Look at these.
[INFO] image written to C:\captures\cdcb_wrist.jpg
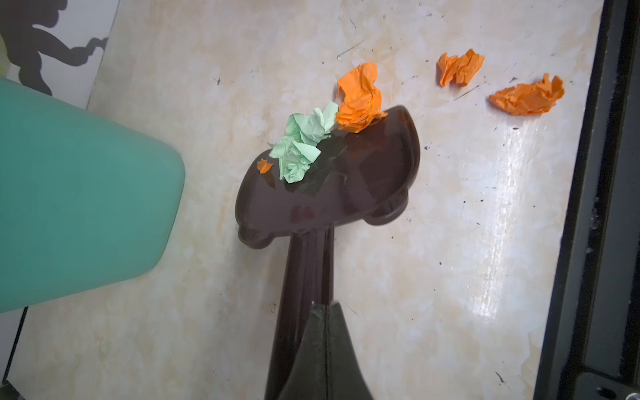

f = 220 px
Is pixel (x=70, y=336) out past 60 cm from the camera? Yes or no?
No
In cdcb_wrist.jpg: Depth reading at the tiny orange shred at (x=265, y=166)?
26.5 cm, roughly.
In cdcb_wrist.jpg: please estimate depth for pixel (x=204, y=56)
About 33.8 cm.
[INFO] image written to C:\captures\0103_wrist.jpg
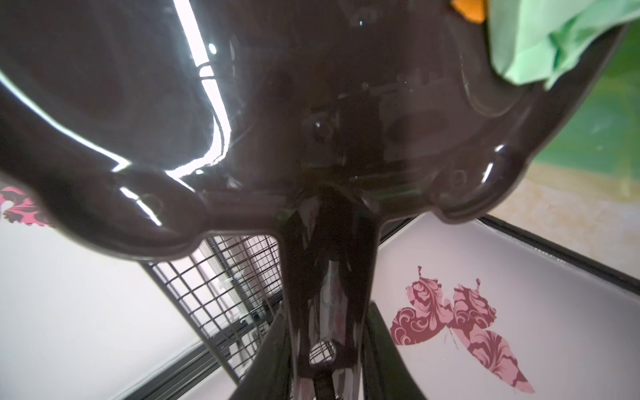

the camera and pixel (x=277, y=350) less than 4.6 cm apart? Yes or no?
No
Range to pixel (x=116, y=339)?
Close to 27.1 cm.
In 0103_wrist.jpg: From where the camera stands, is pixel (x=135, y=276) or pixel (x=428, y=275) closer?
Pixel (x=135, y=276) is nearer.
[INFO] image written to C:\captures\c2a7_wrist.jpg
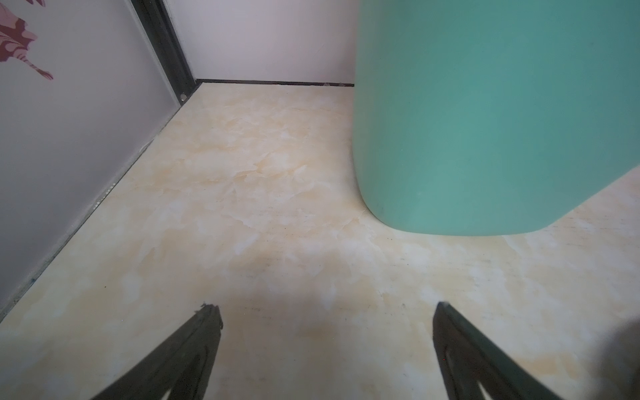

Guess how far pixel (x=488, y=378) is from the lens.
Its depth is about 6.2 cm.
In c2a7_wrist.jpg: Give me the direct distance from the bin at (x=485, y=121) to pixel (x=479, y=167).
Around 3.1 cm.
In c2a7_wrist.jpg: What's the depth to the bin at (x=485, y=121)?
It's roughly 11.0 cm from the lens.
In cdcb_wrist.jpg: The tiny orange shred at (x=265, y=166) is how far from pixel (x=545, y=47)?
Around 29.8 cm.
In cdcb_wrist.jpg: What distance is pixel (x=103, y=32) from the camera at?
Roughly 44.5 cm from the viewpoint.
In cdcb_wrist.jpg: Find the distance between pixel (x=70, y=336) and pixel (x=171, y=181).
I'd say 30.1 cm.
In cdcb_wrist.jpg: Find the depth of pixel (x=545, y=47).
I'd say 20.8 cm.
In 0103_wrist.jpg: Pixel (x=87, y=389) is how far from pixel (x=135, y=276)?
About 14.7 cm.
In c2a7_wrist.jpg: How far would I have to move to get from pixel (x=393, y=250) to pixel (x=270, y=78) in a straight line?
That's roughly 36.1 cm.
